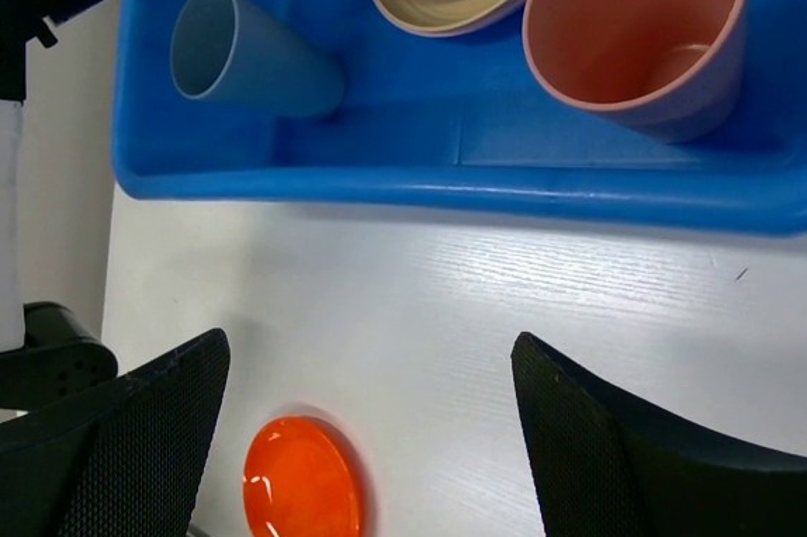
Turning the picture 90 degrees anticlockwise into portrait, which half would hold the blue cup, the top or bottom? Bottom.
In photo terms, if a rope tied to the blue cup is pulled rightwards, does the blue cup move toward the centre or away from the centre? Toward the centre.
